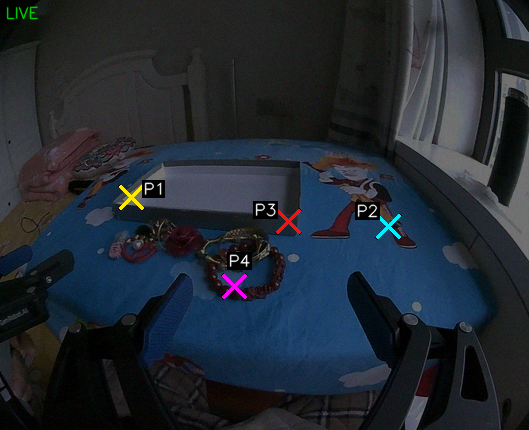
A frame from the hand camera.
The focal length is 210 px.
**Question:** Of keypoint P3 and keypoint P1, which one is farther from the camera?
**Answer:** keypoint P1

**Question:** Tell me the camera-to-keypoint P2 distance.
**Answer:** 0.276 m

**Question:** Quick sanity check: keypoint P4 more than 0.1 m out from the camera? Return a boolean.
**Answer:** true

